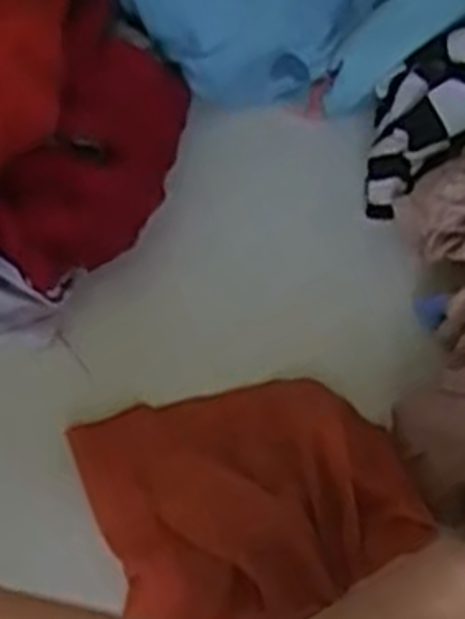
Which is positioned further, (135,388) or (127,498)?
(135,388)

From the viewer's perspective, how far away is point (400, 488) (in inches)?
17.55

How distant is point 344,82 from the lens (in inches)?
21.30

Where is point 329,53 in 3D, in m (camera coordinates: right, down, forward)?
(0.046, -0.121, 0.542)

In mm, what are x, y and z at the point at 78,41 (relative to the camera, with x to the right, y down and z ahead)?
(-69, -120, 521)

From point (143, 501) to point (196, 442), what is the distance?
0.102ft

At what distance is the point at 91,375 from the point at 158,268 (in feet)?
0.181

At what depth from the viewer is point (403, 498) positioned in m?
0.442

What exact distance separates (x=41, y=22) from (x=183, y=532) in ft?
0.749

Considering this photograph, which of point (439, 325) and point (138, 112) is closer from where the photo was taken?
point (439, 325)

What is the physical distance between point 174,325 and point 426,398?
0.122 m

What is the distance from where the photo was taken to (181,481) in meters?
0.450

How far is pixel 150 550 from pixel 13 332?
0.400ft

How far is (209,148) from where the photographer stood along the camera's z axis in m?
0.538

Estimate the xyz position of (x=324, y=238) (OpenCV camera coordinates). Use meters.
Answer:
(0.042, -0.032, 0.519)

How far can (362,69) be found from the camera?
0.537 meters

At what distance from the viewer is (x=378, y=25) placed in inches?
20.90

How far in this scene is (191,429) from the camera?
1.528ft

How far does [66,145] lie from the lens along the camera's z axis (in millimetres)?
500

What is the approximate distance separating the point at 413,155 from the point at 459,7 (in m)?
0.076

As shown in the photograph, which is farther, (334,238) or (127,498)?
(334,238)
